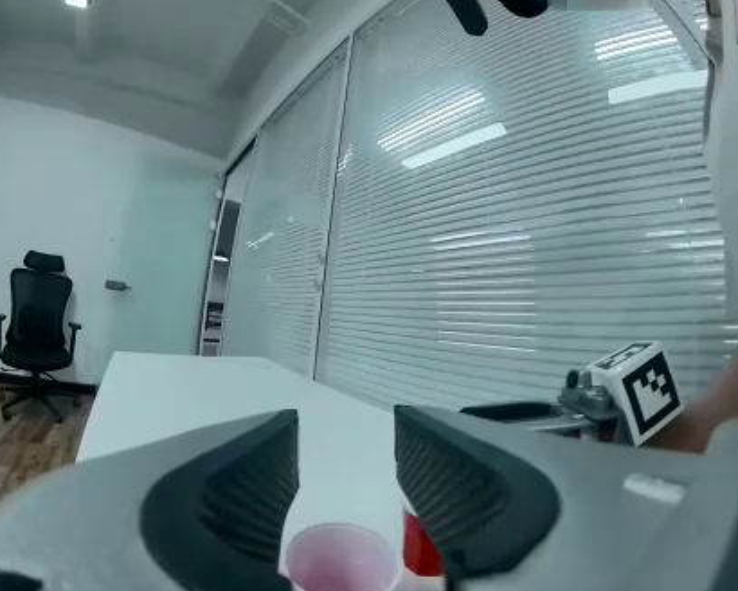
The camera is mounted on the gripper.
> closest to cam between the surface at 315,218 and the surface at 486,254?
The surface at 486,254 is the nearer one.
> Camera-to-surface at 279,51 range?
It's about 2002 millimetres away.
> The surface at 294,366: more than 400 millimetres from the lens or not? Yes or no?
Yes
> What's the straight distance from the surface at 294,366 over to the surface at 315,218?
Straight line: 581 millimetres.
